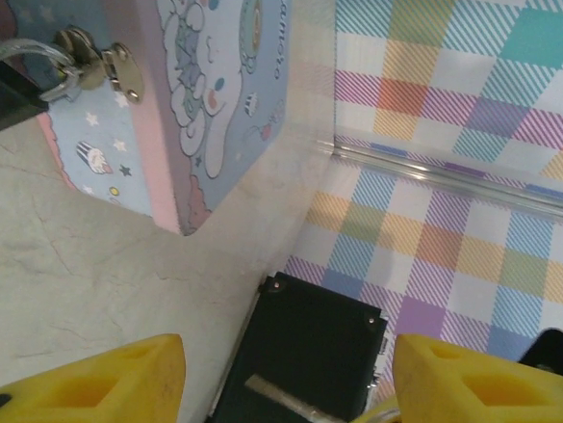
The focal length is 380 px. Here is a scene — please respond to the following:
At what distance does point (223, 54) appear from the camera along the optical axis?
0.556 ft

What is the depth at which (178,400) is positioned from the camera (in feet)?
0.295

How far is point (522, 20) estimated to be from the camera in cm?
51.6

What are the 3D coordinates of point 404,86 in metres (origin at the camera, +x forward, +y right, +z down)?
(0.703, 0.231, -0.235)

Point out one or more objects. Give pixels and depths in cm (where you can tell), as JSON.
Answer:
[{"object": "tin", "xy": [223, 74], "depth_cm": 17.5}, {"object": "key", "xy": [291, 397]}, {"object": "padlock", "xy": [4, 92], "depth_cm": 13.1}]

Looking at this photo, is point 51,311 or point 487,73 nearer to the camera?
point 51,311

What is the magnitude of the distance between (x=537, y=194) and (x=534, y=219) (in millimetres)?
57

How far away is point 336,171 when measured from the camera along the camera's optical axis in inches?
37.61

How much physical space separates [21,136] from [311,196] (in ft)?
2.216

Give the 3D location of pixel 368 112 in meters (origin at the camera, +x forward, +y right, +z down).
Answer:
(0.809, 0.186, -0.213)

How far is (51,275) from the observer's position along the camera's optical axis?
0.212m

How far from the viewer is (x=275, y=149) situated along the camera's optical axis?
0.508 m

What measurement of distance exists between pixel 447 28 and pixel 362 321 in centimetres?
46.6

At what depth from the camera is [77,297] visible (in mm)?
237

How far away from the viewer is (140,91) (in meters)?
0.135

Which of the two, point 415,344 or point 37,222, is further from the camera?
point 37,222

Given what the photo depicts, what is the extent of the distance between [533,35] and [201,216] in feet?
1.892

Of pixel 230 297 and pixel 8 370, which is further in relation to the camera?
pixel 230 297
